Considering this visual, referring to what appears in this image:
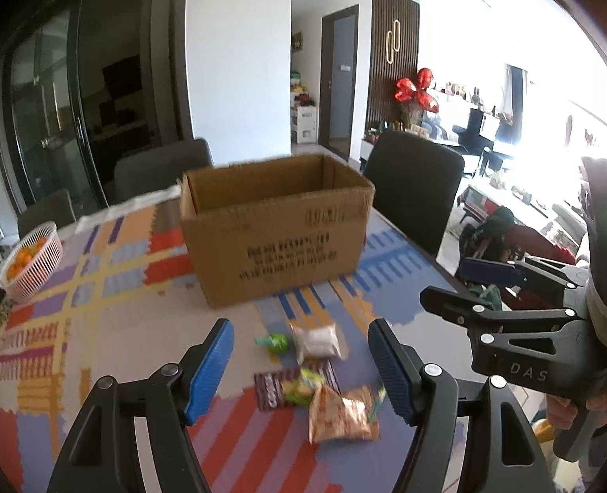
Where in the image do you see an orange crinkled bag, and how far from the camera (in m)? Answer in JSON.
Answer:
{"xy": [340, 416], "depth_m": 0.186}

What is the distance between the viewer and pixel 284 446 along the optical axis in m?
0.19

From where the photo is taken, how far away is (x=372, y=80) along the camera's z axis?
206.7 cm

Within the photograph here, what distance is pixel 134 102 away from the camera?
2.30 metres

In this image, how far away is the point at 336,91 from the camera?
3106mm

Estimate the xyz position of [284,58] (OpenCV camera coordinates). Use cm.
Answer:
(-10.8, -112.8, 112.3)

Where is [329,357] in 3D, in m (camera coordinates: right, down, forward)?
(0.032, 0.132, 0.266)

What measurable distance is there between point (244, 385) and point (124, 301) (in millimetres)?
257

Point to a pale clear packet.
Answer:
(317, 340)

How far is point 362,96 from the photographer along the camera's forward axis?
7.422ft

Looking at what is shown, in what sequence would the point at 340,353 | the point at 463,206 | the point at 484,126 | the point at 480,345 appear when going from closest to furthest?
the point at 480,345 < the point at 340,353 < the point at 463,206 < the point at 484,126

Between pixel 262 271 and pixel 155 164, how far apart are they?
68.2 centimetres

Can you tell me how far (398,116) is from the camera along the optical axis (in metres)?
2.41

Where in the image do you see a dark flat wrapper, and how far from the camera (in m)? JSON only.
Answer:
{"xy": [273, 390], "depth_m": 0.231}

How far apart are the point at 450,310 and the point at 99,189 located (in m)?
1.86

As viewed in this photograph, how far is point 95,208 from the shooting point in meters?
1.22

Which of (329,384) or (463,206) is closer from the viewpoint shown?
(329,384)

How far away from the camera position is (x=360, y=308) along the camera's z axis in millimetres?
332

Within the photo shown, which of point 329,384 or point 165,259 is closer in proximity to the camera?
point 329,384

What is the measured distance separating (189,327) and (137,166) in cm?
68.5
